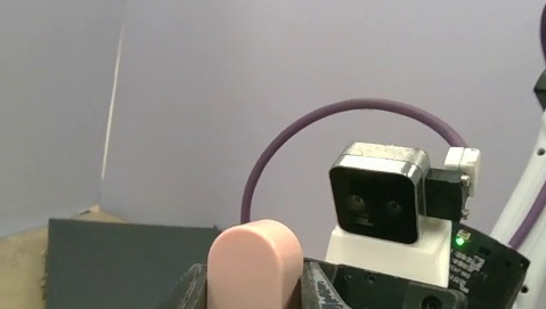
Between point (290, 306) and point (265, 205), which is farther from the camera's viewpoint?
point (265, 205)

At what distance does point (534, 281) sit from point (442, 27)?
49.7 cm

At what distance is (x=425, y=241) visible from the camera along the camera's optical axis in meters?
0.217

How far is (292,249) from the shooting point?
0.410 feet

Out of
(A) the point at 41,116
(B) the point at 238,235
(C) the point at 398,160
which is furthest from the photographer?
(A) the point at 41,116

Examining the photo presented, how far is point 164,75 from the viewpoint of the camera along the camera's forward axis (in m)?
0.920

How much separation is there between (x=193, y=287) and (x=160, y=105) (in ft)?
2.771

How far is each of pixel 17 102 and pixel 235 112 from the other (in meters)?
0.345

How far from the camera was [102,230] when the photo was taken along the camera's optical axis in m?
0.773

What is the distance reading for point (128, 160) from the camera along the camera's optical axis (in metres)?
0.974

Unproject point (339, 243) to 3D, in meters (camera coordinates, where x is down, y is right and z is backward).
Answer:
(0.043, 0.032, -0.236)

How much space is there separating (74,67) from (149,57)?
0.135 m

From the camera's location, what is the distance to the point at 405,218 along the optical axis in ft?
0.697

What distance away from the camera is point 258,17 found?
2.742 ft

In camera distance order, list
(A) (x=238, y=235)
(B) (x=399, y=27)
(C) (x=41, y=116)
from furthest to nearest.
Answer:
(C) (x=41, y=116) → (B) (x=399, y=27) → (A) (x=238, y=235)

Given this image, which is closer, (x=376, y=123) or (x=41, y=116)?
(x=376, y=123)

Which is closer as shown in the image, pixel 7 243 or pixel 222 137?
pixel 7 243

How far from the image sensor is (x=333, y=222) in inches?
32.12

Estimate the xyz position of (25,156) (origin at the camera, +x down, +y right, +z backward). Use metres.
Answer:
(0.005, -0.407, -0.813)

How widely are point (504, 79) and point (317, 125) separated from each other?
0.287 metres

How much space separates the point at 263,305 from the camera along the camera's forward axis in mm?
119

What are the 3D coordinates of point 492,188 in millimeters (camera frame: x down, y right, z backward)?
(51, 326, -715)

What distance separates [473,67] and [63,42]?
65.0cm
